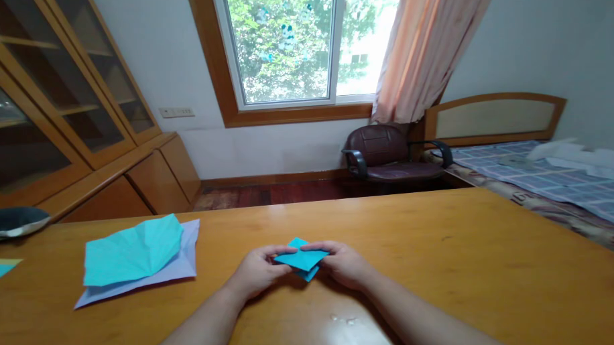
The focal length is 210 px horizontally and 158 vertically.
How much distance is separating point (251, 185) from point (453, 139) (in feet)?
5.729

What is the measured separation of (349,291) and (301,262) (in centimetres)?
11.8

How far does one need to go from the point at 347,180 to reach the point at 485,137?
111.7 centimetres

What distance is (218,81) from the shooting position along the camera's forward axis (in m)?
1.429

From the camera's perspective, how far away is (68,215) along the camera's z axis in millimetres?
606

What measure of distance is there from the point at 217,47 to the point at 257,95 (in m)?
3.992

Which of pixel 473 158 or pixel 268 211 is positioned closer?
pixel 268 211

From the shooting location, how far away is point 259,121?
1.658 meters

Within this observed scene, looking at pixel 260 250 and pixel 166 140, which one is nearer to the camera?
pixel 260 250

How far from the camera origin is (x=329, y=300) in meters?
0.344

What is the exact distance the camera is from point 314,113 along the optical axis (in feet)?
5.665

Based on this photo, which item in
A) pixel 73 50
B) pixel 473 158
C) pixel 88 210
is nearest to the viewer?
pixel 88 210

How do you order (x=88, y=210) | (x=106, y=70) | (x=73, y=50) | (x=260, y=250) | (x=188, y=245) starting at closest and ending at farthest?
(x=260, y=250)
(x=188, y=245)
(x=88, y=210)
(x=73, y=50)
(x=106, y=70)

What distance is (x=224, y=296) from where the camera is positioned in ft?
0.912

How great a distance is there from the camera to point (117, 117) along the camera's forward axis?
106.9cm

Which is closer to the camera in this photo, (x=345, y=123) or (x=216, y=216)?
(x=216, y=216)

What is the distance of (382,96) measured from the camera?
1.694 metres

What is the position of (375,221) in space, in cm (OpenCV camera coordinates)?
(16.8, 16.7, 54.7)

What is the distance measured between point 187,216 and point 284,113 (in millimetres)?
1368

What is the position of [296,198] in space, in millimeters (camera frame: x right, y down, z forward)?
(-101, 311, 1826)

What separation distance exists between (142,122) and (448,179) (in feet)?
7.736

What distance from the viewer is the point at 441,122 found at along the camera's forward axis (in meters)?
1.779

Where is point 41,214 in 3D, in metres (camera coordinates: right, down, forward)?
(-0.735, 0.153, 0.479)
